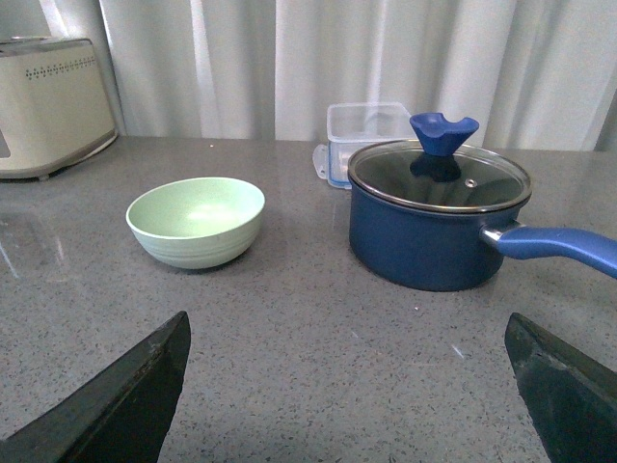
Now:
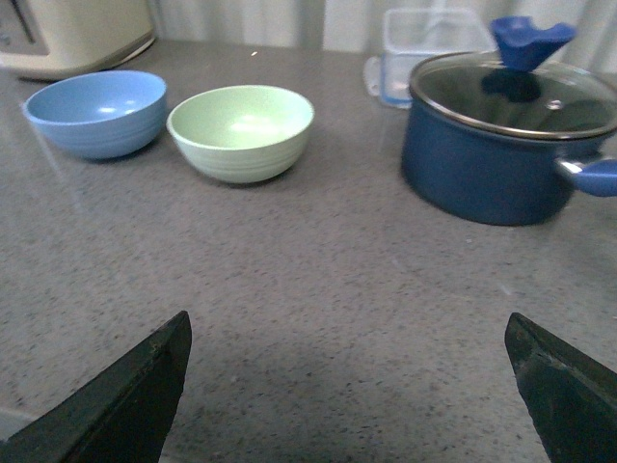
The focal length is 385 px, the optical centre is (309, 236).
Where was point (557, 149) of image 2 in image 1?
[479, 220]
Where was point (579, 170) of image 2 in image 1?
[499, 237]
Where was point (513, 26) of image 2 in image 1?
[428, 121]
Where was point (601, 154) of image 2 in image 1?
[517, 223]
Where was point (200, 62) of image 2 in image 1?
[159, 155]
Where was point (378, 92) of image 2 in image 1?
[326, 176]
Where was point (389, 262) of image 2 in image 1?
[343, 336]
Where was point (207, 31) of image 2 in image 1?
[168, 127]
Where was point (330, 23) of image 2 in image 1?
[280, 117]
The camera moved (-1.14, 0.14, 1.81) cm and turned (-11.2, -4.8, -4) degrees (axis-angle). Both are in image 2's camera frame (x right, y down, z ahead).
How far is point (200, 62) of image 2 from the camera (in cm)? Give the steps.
In image 1: (159, 155)
Lens distortion: small
Without the rotation = (159, 155) rotated by (11.2, 4.8, 4) degrees = (196, 66)
Disparity in x = 196 - 200 = -4 px, too small to triangulate
Depth by eye: about 63.4 cm
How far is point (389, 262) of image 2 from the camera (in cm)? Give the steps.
In image 1: (343, 336)
Lens distortion: small
Without the rotation = (343, 336) rotated by (11.2, 4.8, 4) degrees = (370, 262)
Disparity in x = 370 - 389 = -19 px
Pixels from centre = 370 - 309 = 61 px
Depth = (focal length * move right - pixels from centre * move ahead) / disparity = (385 * (-1.14) - 61 * 1.81) / (-19) = (-438.9 - 110.41) / (-19) = -549.31 / (-19) = 28.9 cm
